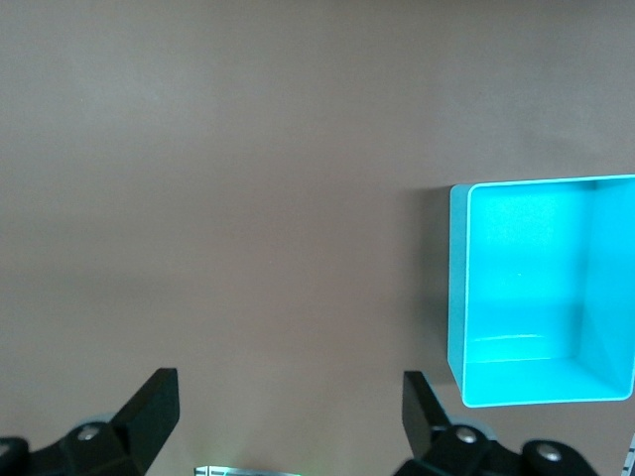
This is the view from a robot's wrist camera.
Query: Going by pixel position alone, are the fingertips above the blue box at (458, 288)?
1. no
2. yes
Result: 1. no
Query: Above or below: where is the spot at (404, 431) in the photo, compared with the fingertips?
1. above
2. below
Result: 2. below
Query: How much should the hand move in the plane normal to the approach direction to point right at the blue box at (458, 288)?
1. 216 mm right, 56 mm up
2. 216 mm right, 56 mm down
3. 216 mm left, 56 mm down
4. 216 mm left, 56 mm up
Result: 2. 216 mm right, 56 mm down
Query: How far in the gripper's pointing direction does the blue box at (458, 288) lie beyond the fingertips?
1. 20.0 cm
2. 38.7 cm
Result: 2. 38.7 cm
